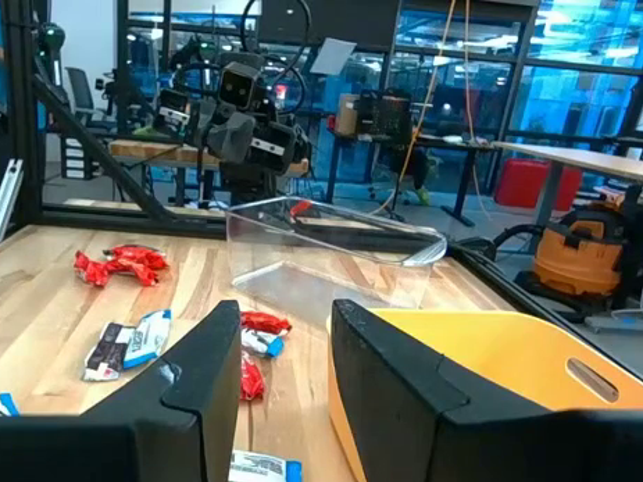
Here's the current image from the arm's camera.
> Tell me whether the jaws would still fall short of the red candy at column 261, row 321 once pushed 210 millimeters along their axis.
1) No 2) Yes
2
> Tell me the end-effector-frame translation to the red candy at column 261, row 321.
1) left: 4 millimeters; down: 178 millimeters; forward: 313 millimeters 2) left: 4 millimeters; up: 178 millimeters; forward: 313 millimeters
1
